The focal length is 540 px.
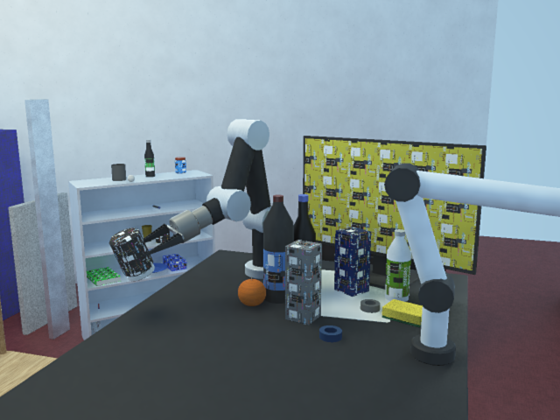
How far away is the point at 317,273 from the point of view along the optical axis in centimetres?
145.1

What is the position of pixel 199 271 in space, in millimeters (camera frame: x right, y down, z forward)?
(-274, 212, 1856)

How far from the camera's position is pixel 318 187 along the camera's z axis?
6.156 feet

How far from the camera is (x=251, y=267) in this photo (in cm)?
179.5

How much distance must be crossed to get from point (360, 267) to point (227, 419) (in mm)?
734

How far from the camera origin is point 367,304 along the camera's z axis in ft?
5.03

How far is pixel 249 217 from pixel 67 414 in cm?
88.2

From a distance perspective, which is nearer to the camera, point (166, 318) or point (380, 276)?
point (166, 318)

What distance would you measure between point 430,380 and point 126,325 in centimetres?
77.3

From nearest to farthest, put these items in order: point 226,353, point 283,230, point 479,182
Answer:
point 479,182
point 226,353
point 283,230

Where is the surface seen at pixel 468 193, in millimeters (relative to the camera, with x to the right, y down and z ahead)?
(393, -34, 1162)

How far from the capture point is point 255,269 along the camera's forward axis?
177.8cm

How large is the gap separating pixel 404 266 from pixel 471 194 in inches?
18.20

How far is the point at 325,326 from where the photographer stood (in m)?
1.39

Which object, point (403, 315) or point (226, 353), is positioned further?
point (403, 315)

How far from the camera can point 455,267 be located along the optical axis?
1637mm

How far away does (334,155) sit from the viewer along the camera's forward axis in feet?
5.95
